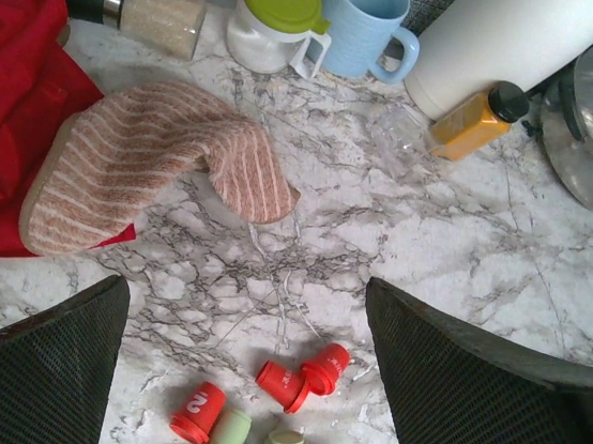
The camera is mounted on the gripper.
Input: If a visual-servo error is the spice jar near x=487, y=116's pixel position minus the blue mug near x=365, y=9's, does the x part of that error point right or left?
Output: Right.
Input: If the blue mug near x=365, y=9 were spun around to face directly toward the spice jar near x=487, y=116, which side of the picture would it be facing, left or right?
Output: Right.
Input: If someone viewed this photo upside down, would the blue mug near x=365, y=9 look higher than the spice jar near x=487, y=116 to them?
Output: No.
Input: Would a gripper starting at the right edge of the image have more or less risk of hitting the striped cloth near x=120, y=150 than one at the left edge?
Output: Less.
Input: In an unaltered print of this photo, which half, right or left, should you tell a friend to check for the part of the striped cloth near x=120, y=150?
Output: Left.
